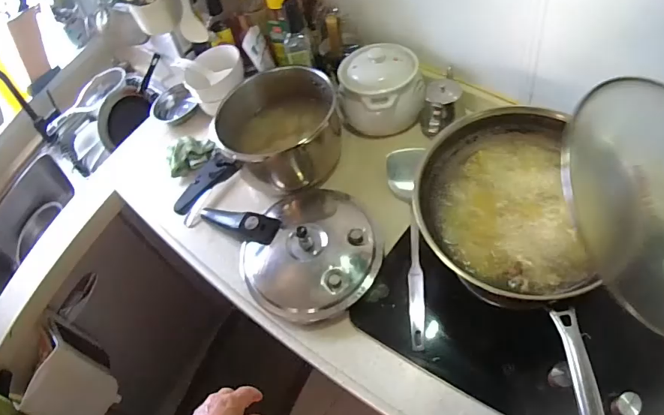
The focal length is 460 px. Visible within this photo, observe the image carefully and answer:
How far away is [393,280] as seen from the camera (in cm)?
70.6

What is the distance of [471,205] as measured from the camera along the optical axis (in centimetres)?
64.7

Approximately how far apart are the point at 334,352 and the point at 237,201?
0.35 meters

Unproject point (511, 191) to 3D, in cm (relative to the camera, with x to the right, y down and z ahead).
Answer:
(26.3, -2.4, 64.3)

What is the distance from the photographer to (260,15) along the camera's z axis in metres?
0.93

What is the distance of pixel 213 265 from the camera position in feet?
2.64

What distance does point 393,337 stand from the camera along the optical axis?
662 mm

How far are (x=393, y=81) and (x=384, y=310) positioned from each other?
0.41 m

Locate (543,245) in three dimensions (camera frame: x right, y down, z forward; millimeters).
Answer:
(288, 53, 582)

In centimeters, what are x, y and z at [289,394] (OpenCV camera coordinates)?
(-15.5, 56.0, 133.1)

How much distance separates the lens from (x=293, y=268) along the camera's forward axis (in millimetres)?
852

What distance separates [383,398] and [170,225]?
1.746ft

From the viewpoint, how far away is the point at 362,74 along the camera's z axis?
829 mm

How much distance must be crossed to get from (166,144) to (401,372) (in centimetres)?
72.9

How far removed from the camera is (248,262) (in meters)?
0.77

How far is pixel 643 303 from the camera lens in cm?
41.2
